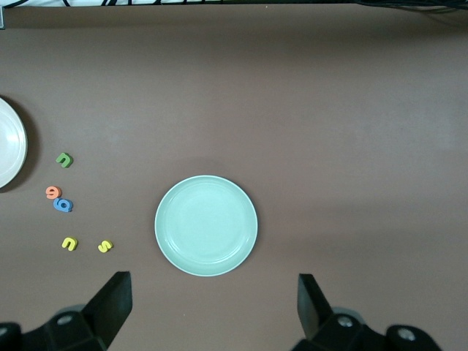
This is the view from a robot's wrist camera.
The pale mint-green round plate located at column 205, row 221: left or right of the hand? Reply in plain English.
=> In the photo, the pale mint-green round plate located at column 205, row 221 is found to the left of the gripper.
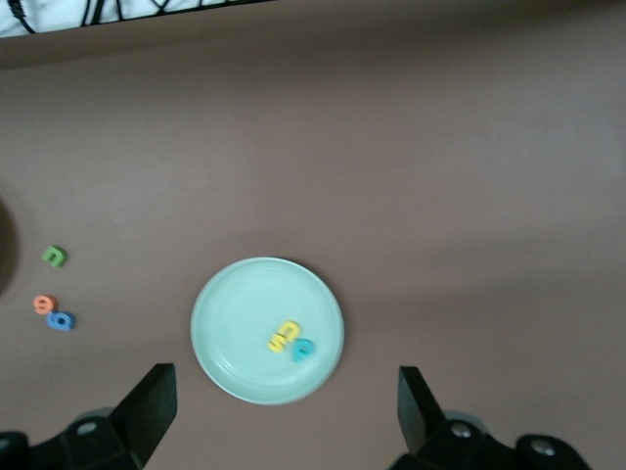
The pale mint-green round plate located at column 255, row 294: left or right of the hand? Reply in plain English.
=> In the photo, the pale mint-green round plate located at column 255, row 294 is found to the left of the gripper.
